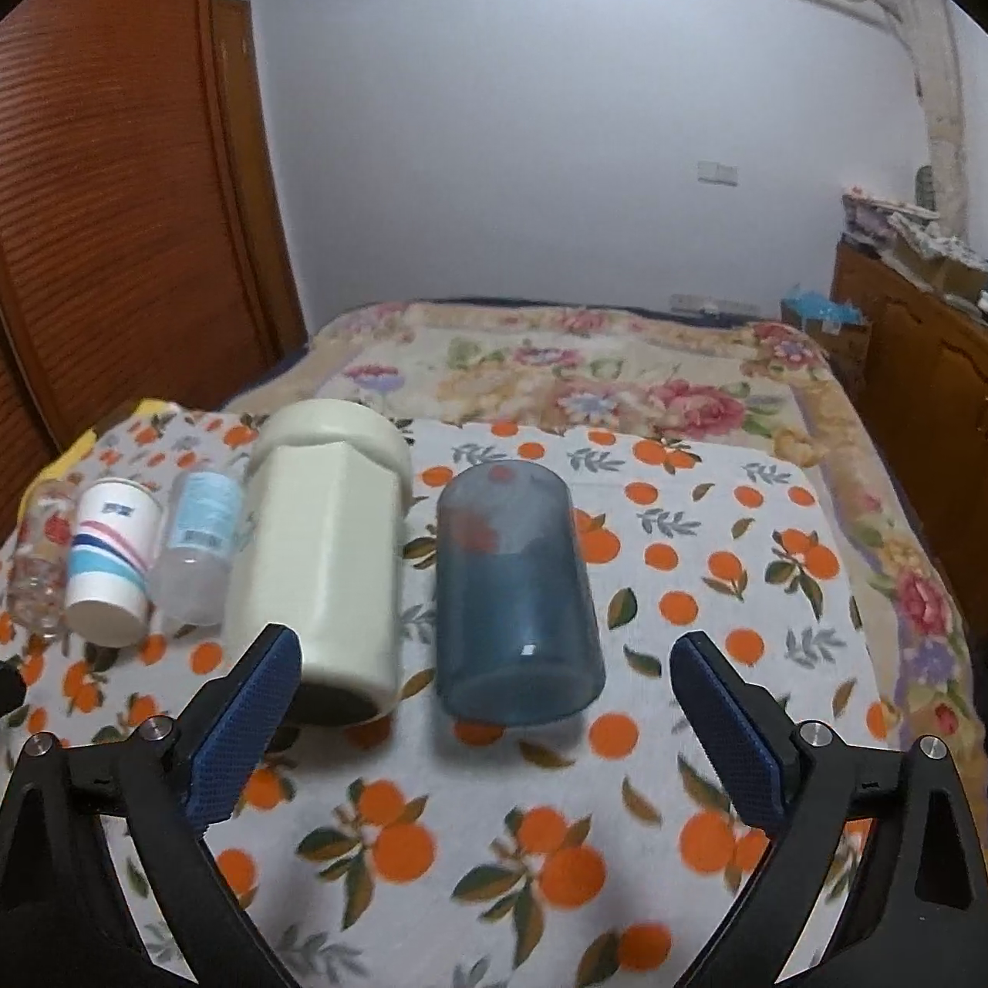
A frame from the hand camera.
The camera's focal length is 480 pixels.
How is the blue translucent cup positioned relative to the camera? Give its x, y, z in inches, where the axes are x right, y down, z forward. (0.4, 1.6, 6.2)
